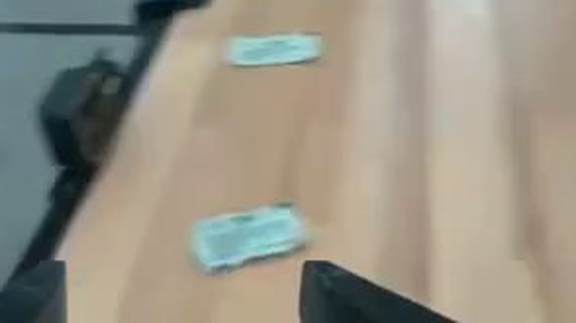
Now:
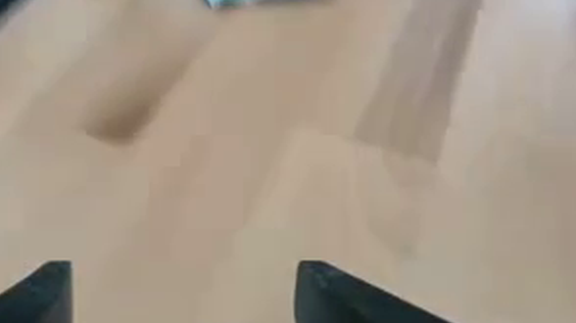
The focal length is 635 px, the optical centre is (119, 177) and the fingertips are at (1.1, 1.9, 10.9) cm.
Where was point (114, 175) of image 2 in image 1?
out of view
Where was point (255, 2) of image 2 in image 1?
[243, 262]
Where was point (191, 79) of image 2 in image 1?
out of view
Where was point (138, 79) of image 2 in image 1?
out of view
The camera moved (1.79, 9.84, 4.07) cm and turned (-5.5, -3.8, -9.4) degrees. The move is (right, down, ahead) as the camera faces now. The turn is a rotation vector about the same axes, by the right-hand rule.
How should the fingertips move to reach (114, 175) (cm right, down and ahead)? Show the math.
Same point in image 1: out of view, so can't triangulate
Depth by eye ~ 20.5 cm
Right of the camera = (x - centre x) * depth / focal length = (114 - 119) * 20.5 / 635 = -0.2 cm
Down from the camera = (y - centre y) * depth / focal length = (175 - 177) * 20.5 / 635 = -0.1 cm
Offset = (right, down, depth) - fingertips = (-0.2, -0.1, 20.5) - (1.1, 1.9, 10.9) = (-1.3, -2.0, 9.6) cm
Between the fingers? no
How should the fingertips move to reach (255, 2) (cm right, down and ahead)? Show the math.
Same point in image 1: (243, 262)
Lens distortion: small
With the camera's turn undone = (243, 262) rotated by (5.5, 3.8, 9.4) degrees = (275, 224)
Disparity in y = 224 - 2 = 222 px
Pixels from centre = 224 - 177 = 47 px
Depth = (focal length * move down - pixels from centre * move ahead) / disparity = (635 * 9.84 - 47 * 4.07) / 222 = (6248.4 - 191.29) / 222 = 6057.11 / 222 = 27.3 cm
Right of the camera = (x - centre x) * depth / focal length = (255 - 119) * 27.3 / 635 = 5.8 cm
Down from the camera = (y - centre y) * depth / focal length = (2 - 177) * 27.3 / 635 = -7.5 cm
Offset = (right, down, depth) - fingertips = (5.8, -7.5, 27.3) - (1.1, 1.9, 10.9) = (4.7, -9.4, 16.4) cm
Between the fingers? no
